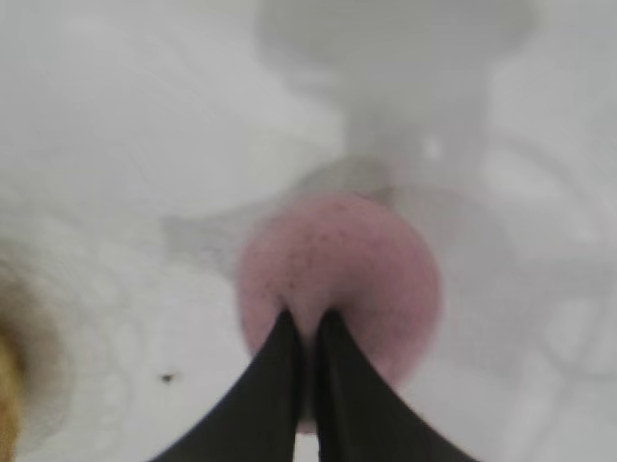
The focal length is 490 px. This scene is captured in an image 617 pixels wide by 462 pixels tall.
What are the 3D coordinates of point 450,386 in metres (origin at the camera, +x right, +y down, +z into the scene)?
(0.054, 0.065, 0.194)

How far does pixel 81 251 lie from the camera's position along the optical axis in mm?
197

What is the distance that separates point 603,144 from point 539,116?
0.065 ft

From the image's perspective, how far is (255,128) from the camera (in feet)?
0.54

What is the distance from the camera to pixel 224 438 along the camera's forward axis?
0.07 meters

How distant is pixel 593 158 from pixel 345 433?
0.12 metres

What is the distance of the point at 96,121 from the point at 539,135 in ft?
0.48

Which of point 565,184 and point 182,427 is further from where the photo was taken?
point 182,427

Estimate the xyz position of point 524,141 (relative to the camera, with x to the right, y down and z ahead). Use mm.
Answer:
(65, -24, 152)

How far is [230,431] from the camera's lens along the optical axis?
7.2 cm

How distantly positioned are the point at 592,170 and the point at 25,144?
0.19 metres

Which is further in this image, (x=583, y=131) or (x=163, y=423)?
(x=163, y=423)

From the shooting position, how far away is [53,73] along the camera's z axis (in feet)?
0.56

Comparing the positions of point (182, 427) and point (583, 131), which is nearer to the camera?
point (583, 131)

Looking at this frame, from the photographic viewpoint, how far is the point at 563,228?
164 mm

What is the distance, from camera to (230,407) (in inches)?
3.14

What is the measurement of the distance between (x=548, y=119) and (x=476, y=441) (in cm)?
12.9

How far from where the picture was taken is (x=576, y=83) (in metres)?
0.14

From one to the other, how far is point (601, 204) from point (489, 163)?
36 millimetres

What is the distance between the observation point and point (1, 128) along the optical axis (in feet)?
0.59

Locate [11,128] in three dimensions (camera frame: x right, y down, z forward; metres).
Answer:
(-0.108, -0.033, 0.180)
